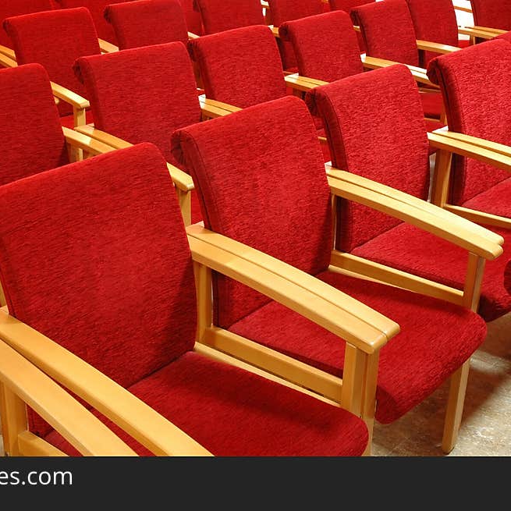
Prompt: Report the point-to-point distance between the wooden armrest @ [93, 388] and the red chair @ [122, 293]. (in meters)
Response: ~0.27 m

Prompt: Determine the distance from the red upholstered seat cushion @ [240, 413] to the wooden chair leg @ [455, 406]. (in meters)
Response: About 0.58 m.

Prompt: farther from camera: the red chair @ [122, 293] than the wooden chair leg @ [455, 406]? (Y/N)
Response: N

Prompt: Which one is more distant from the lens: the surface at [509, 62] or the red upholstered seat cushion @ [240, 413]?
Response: I'd go with the surface at [509, 62].

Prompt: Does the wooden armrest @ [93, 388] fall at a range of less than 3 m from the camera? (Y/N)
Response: Y

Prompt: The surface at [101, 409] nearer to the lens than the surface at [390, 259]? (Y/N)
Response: Y

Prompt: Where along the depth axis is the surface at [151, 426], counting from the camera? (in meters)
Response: 1.66 m, roughly.

